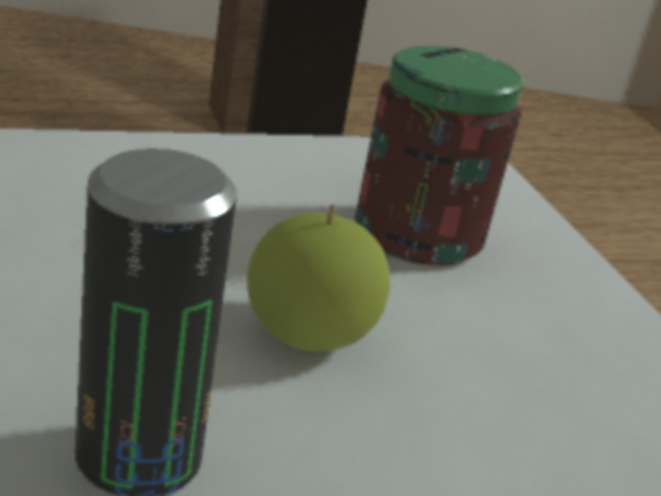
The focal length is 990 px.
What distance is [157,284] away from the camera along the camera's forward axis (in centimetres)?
33.5

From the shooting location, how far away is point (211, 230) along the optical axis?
0.334 m

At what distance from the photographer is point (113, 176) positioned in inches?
13.25

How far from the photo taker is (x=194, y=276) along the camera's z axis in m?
0.339

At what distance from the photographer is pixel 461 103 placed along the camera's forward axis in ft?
1.779

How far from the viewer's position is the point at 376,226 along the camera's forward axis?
0.591 metres

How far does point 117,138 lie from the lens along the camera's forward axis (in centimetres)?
68.0

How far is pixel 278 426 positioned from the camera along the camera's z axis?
0.444m

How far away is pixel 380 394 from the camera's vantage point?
478 mm
